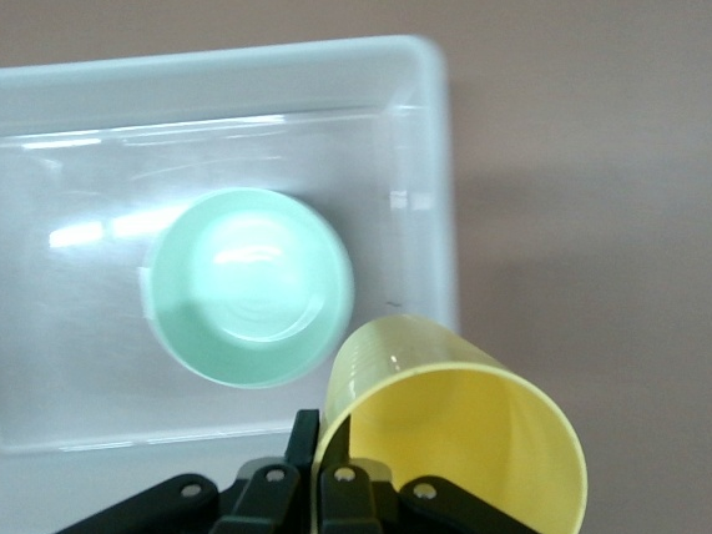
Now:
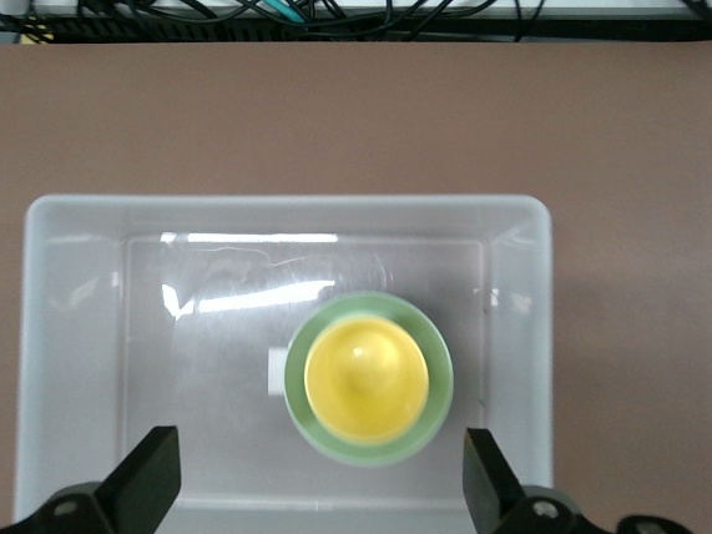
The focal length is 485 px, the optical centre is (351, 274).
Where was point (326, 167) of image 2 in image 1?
[177, 35]
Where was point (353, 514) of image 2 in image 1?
[262, 437]
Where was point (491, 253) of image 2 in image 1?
[392, 128]
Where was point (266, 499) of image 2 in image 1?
[164, 433]
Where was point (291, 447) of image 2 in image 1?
[183, 375]
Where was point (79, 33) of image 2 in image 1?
out of view
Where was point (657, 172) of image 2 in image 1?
[587, 9]
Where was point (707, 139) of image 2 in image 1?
out of view
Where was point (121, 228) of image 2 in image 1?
out of view
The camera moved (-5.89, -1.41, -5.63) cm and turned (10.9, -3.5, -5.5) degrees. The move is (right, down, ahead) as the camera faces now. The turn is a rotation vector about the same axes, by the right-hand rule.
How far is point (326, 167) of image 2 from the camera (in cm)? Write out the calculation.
Same point in image 1: (177, 35)
Lens distortion: small
With the camera's turn undone = (177, 35) rotated by (-10.9, 3.5, 5.5) degrees = (238, 132)
Shift in x = 238 − 326 = -88 px
Pixels from centre = 238 − 351 = -113 px
Depth = (focal length × move right − pixels from centre × move ahead) / shift = (485 × (-5.89) − (-113) × (-5.63)) / (-88) = (-2856.65 − 636.19) / (-88) = -3492.84 / (-88) = 39.7 cm
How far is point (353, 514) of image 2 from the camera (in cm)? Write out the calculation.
Same point in image 1: (262, 437)
Lens distortion: small
With the camera's turn undone = (262, 437) rotated by (-10.9, 3.5, 5.5) degrees = (265, 537)
Shift in x = 265 − 353 = -88 px
Pixels from centre = 265 − 351 = -86 px
Depth = (focal length × move right − pixels from centre × move ahead) / shift = (485 × (-5.89) − (-86) × (-5.63)) / (-88) = (-2856.65 − 484.18) / (-88) = -3340.83 / (-88) = 38.0 cm
